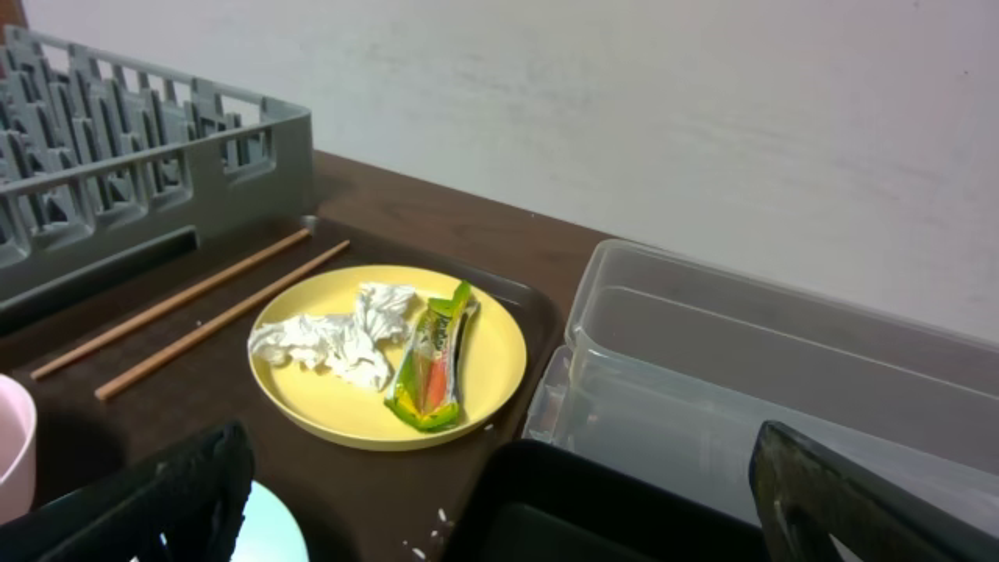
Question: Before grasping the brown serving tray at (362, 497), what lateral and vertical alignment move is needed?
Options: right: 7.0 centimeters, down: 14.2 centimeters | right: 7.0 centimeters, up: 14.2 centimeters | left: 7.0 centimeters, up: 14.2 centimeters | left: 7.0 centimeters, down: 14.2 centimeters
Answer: left: 7.0 centimeters, down: 14.2 centimeters

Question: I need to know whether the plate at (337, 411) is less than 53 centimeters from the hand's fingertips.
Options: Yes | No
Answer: Yes

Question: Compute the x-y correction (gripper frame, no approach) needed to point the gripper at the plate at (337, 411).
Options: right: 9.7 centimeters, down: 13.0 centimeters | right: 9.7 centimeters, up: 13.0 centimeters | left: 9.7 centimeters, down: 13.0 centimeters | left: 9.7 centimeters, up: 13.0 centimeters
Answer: left: 9.7 centimeters, down: 13.0 centimeters

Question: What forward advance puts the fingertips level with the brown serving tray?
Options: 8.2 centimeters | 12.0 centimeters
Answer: 12.0 centimeters

